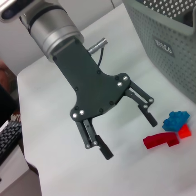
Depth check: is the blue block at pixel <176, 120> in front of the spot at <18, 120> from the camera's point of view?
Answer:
yes
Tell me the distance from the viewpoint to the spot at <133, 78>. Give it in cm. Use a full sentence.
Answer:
Along the camera's viewing axis, the spot at <133, 78> is 48.8 cm out.
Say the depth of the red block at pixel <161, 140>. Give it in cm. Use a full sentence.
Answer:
From where the picture was taken, the red block at pixel <161, 140> is about 34.8 cm away.
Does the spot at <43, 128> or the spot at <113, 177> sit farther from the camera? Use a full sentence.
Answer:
Between the spot at <43, 128> and the spot at <113, 177>, the one lying at greater depth is the spot at <43, 128>.
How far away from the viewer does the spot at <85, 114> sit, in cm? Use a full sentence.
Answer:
The spot at <85, 114> is at a depth of 28.7 cm.
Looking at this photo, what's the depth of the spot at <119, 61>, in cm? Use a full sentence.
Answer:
The spot at <119, 61> lies at roughly 55.2 cm from the camera.
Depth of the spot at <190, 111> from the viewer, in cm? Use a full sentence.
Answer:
Measured from the camera, the spot at <190, 111> is 36.7 cm away.
